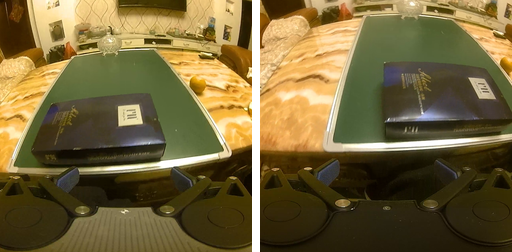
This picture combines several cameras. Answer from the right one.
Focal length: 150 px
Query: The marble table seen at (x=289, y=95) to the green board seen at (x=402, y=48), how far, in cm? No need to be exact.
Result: 40 centimetres
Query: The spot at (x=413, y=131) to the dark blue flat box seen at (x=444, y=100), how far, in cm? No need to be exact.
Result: 8 centimetres
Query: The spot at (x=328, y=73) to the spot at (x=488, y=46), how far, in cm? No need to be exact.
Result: 75 centimetres
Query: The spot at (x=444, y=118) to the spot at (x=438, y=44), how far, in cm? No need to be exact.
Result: 40 centimetres
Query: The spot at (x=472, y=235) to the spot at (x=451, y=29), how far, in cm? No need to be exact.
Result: 83 centimetres
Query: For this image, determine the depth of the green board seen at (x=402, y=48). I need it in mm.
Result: 458 millimetres
